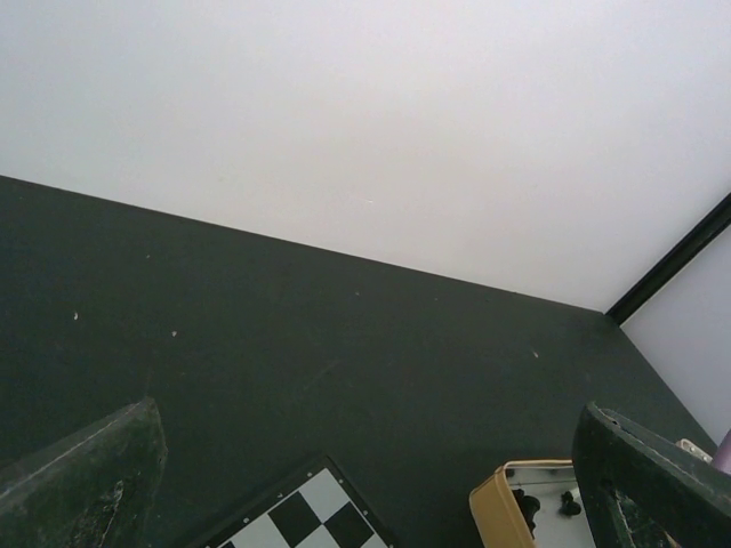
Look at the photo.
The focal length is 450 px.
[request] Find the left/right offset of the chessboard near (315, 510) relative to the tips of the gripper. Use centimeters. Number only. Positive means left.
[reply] 4.3
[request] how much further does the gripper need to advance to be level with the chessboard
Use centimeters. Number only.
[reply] 16.4
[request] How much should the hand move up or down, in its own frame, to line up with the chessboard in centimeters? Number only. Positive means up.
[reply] -24.5
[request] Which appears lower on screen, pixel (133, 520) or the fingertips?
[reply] pixel (133, 520)
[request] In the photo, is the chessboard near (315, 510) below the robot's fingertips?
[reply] yes
